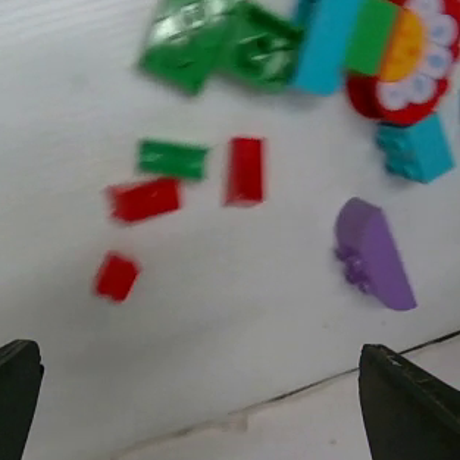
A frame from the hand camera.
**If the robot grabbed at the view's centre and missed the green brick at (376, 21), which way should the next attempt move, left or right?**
right

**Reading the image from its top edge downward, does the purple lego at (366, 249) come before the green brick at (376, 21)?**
no

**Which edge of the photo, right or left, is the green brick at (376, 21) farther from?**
left

